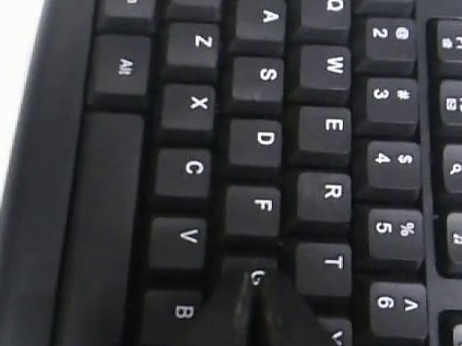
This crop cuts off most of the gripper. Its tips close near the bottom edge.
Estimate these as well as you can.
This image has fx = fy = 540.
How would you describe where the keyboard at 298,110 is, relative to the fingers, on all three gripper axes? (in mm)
right by 13 millimetres; up by 41 millimetres; forward by 47 millimetres
